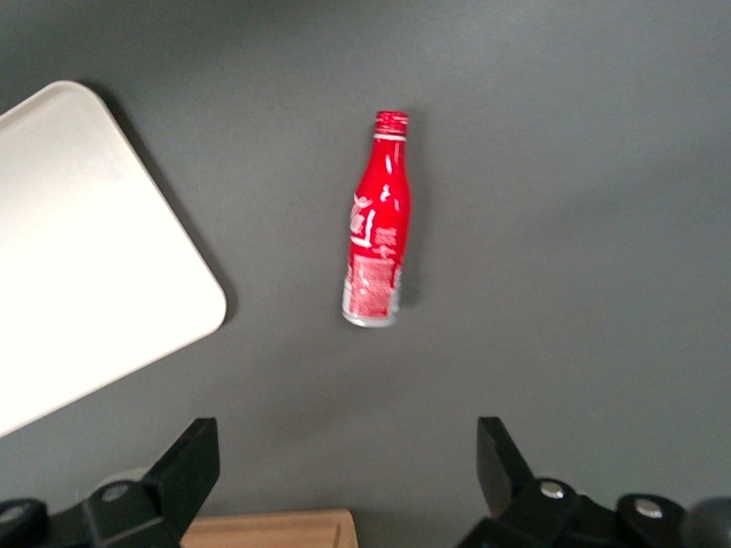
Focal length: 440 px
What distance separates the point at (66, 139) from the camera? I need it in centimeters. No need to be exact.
approximately 41 cm
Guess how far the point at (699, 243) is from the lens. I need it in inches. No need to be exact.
approximately 16 in
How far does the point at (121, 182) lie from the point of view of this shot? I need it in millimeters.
approximately 421 mm
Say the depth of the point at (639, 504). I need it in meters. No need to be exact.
approximately 0.09 m
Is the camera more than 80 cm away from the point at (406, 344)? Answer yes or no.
no
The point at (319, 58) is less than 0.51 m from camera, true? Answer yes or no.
yes
